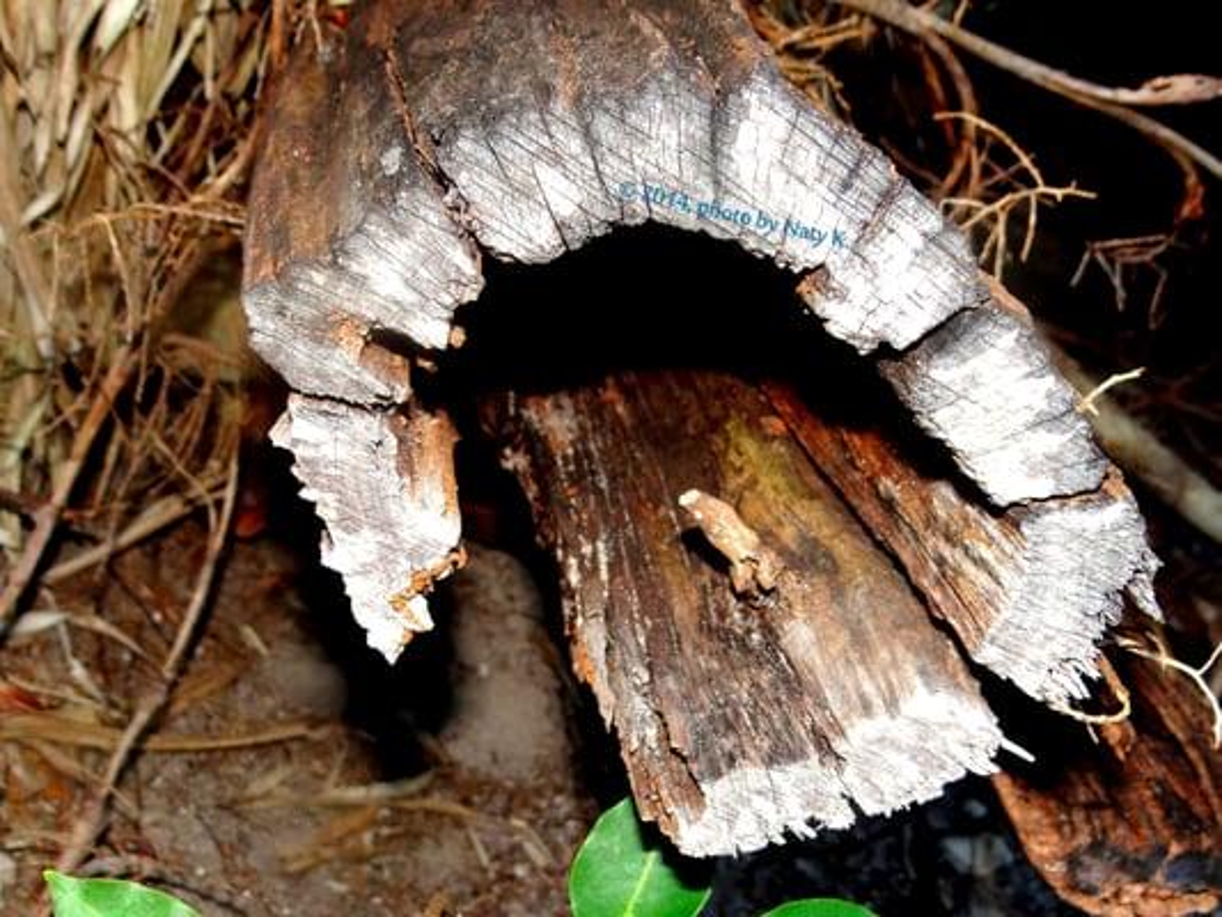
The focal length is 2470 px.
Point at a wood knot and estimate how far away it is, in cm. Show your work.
Position in the image: (734, 544)
Edges: (691, 491), (771, 592)
Apparent size = √((771 − 691)² + (592 − 491)²) = 129 px
Physical size ≈ 4.1 cm
Distance from the camera = focal length × physical size ÷ apparent size = 2470 × 4.1 ÷ 129 = 78.5 cm
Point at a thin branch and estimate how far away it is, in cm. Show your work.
Position in the image: (157, 695)
Edges: (69, 870), (235, 452)
Apparent size = √((235 − 69)² + (870 − 452)²) = 450 px
Physical size ≈ 17.4 cm
Distance from the camera = focal length × physical size ÷ apparent size = 2470 × 17.4 ÷ 450 = 95.5 cm
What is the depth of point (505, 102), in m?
0.69
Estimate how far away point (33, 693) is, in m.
0.97
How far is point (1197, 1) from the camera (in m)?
1.15
